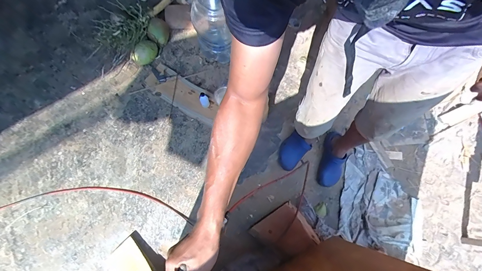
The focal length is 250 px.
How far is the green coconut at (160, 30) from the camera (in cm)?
138.4
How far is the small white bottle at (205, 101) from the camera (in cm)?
125.4
